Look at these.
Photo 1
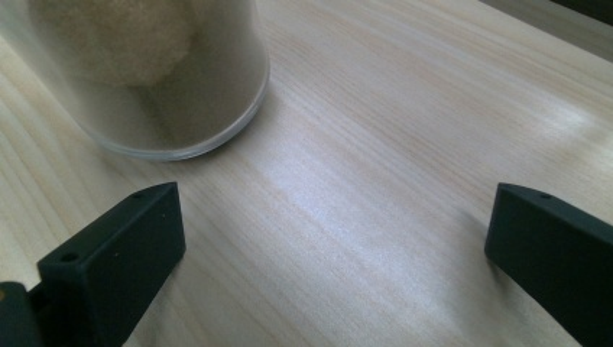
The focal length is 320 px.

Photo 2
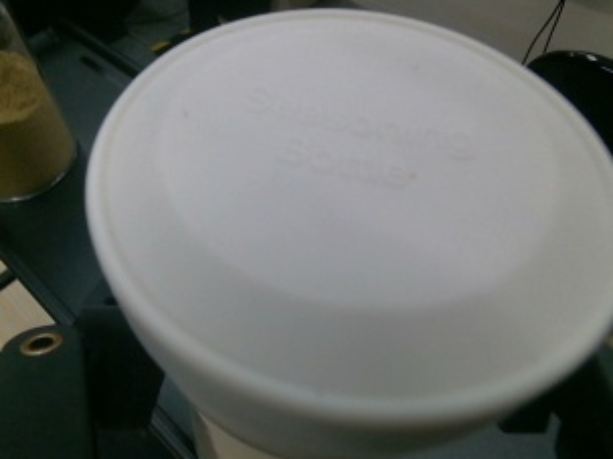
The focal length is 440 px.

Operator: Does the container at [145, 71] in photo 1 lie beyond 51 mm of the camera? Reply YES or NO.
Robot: YES
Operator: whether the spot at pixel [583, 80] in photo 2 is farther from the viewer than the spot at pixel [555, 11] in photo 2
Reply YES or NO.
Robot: NO
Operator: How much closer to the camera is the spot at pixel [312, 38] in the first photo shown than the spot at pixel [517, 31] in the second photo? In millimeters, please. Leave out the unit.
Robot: 1238
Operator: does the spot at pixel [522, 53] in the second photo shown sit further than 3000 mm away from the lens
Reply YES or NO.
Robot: NO
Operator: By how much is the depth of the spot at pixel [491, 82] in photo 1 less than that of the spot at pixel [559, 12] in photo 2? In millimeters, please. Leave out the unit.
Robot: 1145
